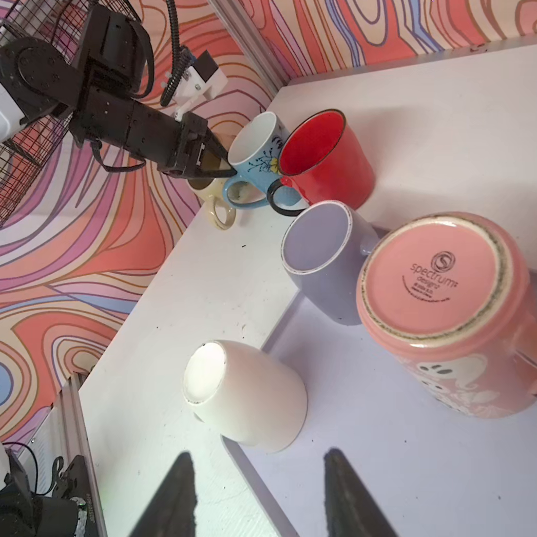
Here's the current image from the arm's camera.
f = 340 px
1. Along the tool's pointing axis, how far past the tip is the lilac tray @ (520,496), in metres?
0.065 metres or so.
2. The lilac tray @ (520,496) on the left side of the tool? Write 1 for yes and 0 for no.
0
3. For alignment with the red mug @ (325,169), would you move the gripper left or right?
It's right for the red mug @ (325,169).
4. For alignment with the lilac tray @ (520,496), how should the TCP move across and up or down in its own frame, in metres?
Move 0.165 metres right and 0.120 metres down.
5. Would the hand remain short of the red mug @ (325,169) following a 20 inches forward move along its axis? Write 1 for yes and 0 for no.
0
